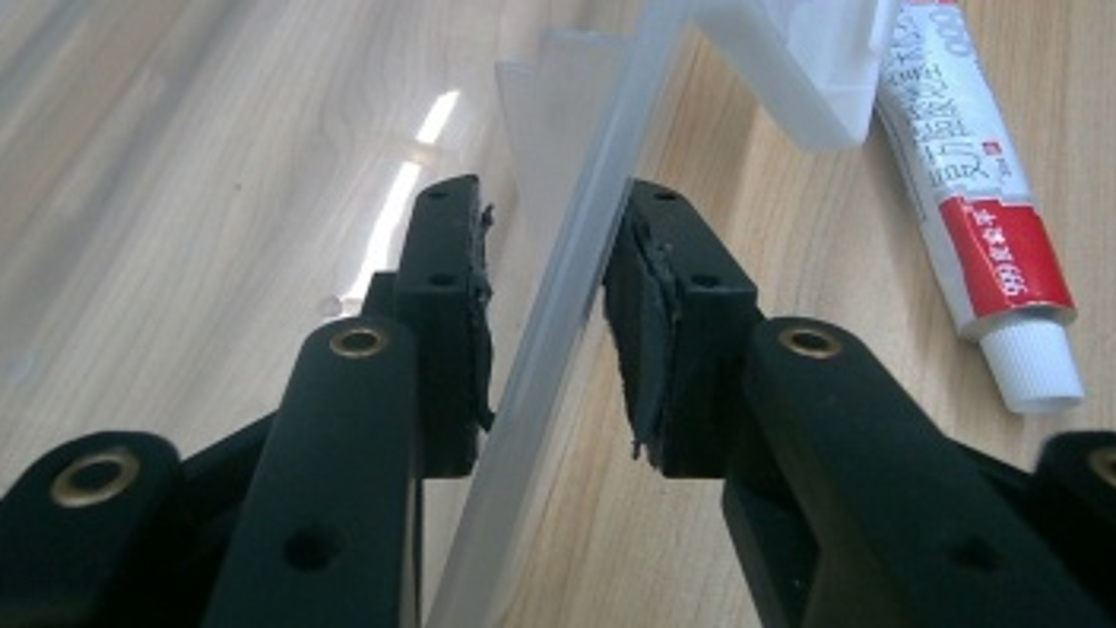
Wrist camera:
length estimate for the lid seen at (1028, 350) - 2.0 centimeters
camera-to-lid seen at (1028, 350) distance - 14.5 centimeters
